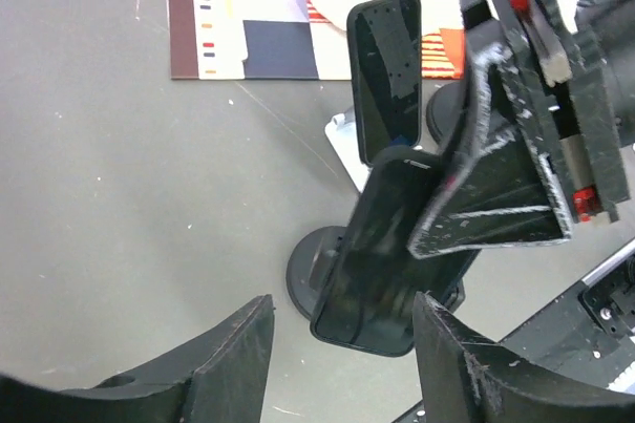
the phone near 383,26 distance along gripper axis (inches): 11.6
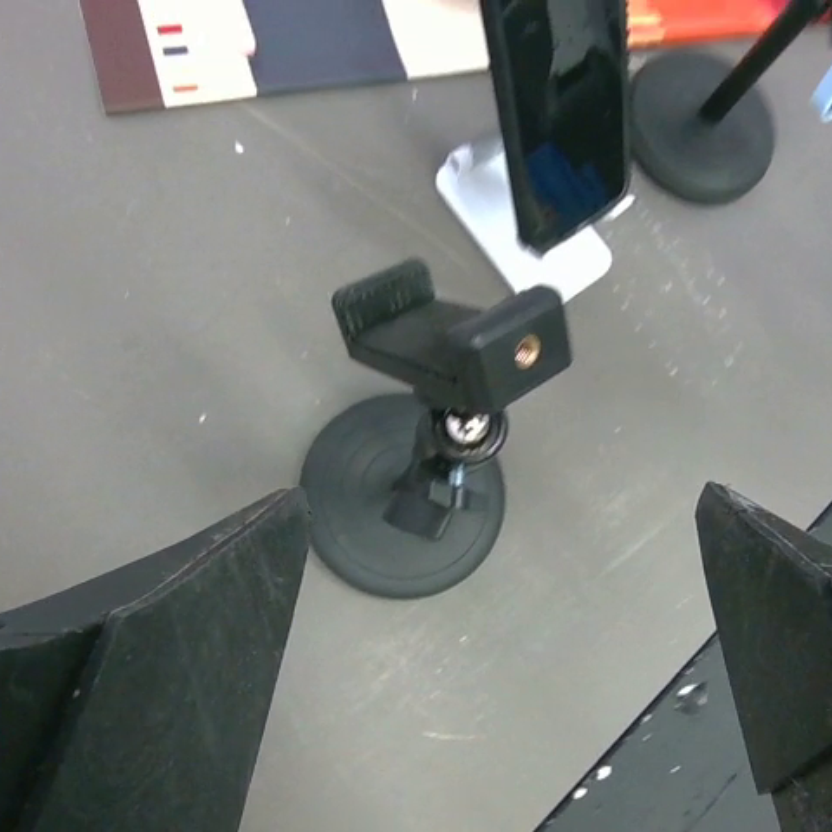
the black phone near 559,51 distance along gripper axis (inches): 9.1
